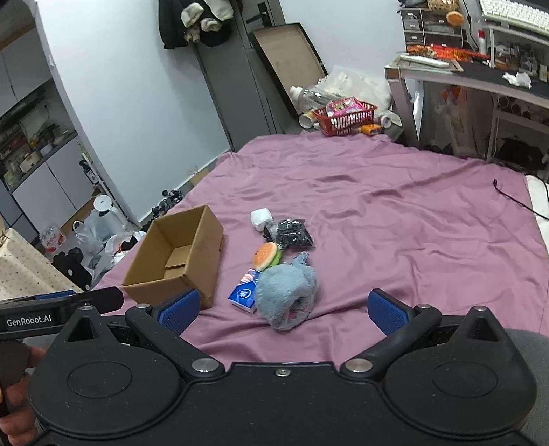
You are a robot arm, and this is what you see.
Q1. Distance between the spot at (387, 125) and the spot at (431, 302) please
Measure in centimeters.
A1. 66.3 cm

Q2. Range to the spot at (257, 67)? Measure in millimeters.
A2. It's roughly 881 mm from the lens.

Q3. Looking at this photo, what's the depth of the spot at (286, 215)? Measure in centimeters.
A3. Somewhere near 55.7 cm.

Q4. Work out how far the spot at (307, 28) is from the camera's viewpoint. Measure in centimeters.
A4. I'd say 98.5 cm.

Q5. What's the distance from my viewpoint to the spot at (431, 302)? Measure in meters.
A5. Its depth is about 0.319 m.

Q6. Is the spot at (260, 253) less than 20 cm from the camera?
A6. nope

